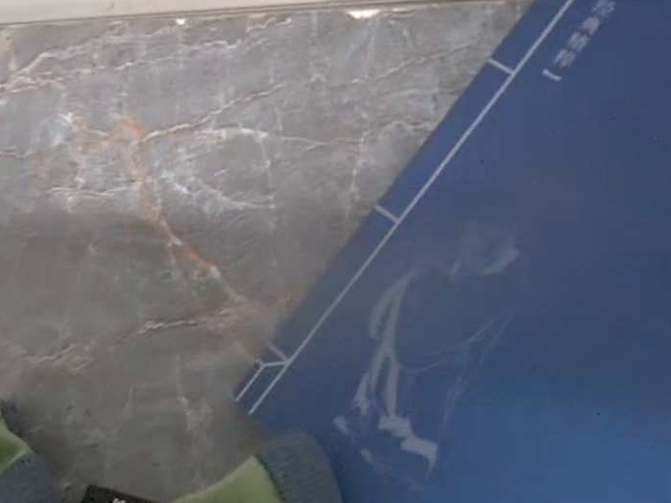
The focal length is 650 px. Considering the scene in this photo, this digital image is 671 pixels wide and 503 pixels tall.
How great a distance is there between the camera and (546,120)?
0.20 metres

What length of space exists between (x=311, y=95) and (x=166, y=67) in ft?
0.18

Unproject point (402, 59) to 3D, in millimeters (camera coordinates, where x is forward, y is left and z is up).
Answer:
(226, -18, 55)

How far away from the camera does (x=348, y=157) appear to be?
0.718ft

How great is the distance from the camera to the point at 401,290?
19.4 centimetres

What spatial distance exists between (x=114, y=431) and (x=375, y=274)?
97 mm

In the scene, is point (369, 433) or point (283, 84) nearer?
point (369, 433)

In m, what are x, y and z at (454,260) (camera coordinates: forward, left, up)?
(0.194, -0.030, -0.003)

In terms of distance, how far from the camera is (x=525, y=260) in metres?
0.19

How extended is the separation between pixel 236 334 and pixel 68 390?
0.06 metres

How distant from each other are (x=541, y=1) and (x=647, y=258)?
0.07m

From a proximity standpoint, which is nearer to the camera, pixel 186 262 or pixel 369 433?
pixel 369 433

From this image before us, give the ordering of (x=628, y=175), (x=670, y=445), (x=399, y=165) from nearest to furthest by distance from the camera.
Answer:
(x=670, y=445) < (x=628, y=175) < (x=399, y=165)

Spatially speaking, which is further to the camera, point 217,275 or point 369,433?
point 217,275

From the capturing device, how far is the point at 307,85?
22.8 centimetres

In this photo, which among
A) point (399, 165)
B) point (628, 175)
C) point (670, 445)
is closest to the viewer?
point (670, 445)

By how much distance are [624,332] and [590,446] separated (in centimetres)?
2.8

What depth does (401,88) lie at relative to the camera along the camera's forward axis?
0.22 m

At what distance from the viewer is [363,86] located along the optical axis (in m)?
0.23

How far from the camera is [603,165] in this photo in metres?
0.20

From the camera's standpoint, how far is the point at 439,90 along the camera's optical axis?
0.22m

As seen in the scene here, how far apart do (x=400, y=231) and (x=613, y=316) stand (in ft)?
0.18

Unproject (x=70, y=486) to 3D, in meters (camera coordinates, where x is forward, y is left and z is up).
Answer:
(0.199, 0.089, -0.074)
